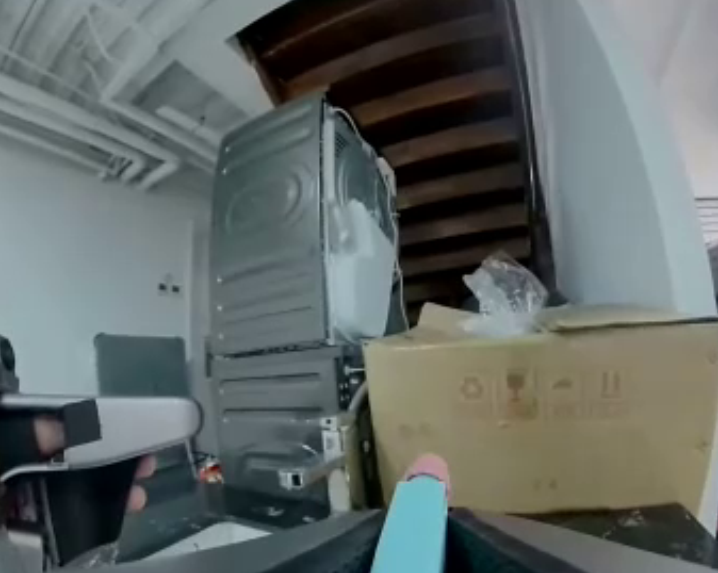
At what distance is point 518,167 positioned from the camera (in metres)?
1.683

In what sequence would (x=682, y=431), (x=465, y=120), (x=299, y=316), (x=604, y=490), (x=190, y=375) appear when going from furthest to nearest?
(x=190, y=375) → (x=465, y=120) → (x=299, y=316) → (x=604, y=490) → (x=682, y=431)

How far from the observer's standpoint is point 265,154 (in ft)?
3.500

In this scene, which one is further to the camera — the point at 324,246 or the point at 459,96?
the point at 459,96

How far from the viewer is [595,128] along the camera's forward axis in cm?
79.0

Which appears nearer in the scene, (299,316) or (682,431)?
(682,431)

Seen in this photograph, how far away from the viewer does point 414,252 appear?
7.483 feet

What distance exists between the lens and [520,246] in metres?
1.980

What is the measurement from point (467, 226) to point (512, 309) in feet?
5.194

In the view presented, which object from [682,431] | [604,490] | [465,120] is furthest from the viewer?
[465,120]

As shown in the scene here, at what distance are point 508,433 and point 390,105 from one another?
5.599ft

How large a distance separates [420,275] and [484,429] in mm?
2034

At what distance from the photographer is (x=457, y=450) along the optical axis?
0.397m

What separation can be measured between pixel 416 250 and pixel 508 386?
193.6cm

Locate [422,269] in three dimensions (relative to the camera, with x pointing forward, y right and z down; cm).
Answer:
(226.3, 44.5, -12.7)

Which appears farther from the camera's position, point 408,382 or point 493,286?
point 493,286

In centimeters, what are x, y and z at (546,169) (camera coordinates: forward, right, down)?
(174.1, 110.1, -76.5)

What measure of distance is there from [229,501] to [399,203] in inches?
70.00

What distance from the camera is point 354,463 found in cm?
45.1

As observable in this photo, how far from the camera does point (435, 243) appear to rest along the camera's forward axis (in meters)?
2.146

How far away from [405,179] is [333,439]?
176.1 cm

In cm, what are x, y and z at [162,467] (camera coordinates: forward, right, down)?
(173.2, -127.3, 104.4)

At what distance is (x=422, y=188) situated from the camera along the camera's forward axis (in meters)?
1.922
